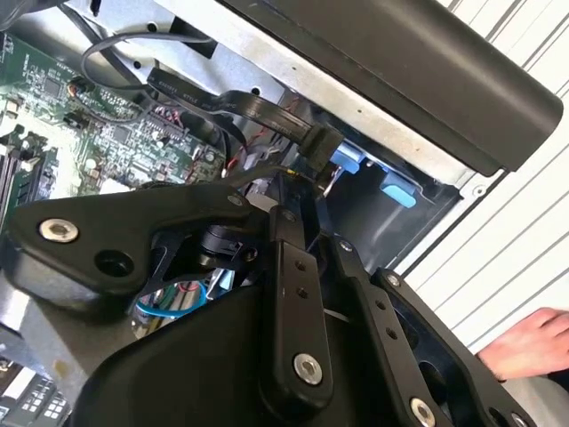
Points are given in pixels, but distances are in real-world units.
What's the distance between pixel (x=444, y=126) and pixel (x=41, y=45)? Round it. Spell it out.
thirty centimetres
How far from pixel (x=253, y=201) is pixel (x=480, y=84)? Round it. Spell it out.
nine centimetres
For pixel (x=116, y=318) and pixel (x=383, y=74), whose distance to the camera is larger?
pixel (x=383, y=74)
